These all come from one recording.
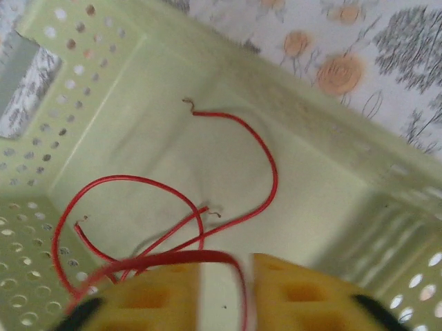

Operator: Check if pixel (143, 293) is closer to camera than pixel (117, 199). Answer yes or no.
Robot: yes
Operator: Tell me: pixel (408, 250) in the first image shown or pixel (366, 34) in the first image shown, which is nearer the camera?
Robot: pixel (408, 250) in the first image shown
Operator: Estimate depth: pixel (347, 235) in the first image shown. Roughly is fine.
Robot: approx. 7 inches
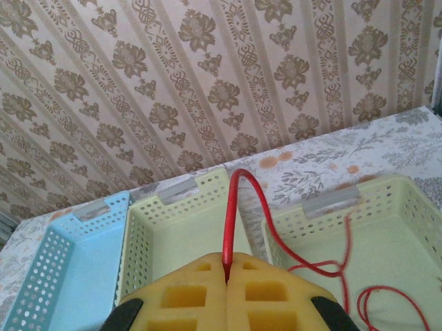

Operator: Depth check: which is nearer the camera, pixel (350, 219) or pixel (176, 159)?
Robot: pixel (350, 219)
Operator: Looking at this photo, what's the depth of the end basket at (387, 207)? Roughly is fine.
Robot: approx. 16 inches
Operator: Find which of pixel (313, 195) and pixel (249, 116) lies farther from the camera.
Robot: pixel (249, 116)
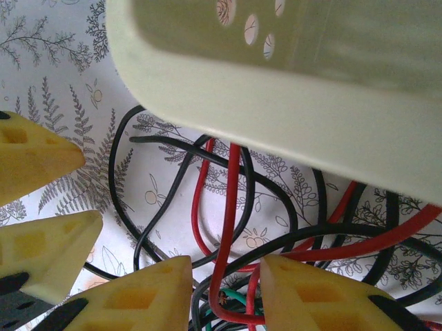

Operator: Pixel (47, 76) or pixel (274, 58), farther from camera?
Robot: pixel (47, 76)
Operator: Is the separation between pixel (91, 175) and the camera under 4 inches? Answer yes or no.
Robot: no
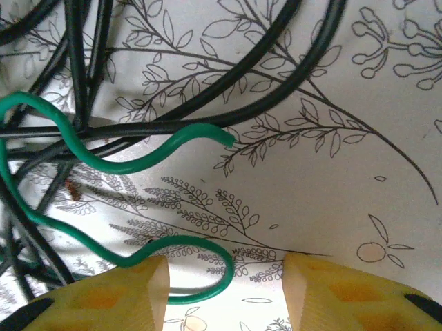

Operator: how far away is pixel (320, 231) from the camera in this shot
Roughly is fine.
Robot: approx. 3 inches
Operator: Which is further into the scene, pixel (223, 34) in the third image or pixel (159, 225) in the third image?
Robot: pixel (159, 225) in the third image
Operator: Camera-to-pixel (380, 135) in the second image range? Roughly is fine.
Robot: approx. 21 inches
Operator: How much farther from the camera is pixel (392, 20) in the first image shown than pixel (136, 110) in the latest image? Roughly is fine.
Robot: 4 inches
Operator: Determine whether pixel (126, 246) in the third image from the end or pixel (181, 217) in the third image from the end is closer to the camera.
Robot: pixel (126, 246) in the third image from the end
